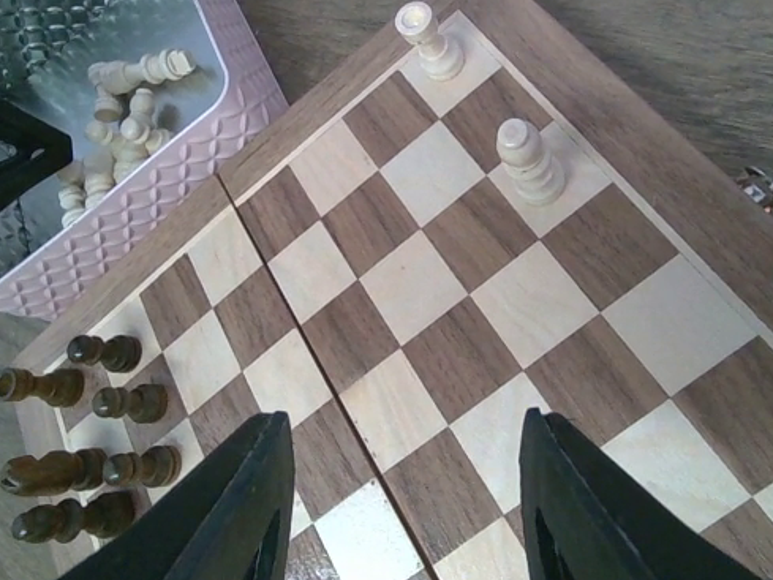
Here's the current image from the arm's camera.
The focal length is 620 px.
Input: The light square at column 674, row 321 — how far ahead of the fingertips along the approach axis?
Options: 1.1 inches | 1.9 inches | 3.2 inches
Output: 3.2 inches
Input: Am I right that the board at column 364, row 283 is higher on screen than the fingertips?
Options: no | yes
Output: yes
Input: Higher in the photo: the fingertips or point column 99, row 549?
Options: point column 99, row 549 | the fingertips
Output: the fingertips
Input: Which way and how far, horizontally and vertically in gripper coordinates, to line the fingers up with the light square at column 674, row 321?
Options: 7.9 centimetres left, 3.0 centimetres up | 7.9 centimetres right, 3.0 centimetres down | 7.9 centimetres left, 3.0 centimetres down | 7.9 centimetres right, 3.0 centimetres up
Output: 7.9 centimetres right, 3.0 centimetres down
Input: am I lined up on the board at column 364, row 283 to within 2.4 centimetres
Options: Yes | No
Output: No
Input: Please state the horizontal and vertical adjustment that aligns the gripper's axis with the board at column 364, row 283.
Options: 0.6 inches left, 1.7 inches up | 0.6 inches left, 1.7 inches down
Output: 0.6 inches left, 1.7 inches down
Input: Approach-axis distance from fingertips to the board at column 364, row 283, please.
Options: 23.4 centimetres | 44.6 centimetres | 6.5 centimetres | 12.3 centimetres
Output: 12.3 centimetres
